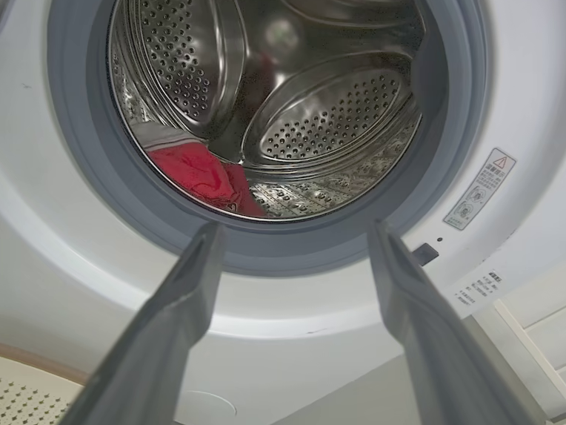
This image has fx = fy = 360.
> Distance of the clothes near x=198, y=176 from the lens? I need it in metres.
0.468 metres
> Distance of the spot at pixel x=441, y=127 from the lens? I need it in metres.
0.297 metres
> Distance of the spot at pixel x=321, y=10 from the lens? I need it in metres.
0.584 metres
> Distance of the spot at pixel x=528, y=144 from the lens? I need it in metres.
0.294 metres
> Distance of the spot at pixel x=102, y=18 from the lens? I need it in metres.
0.277 metres
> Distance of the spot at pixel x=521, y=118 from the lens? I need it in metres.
0.283 metres
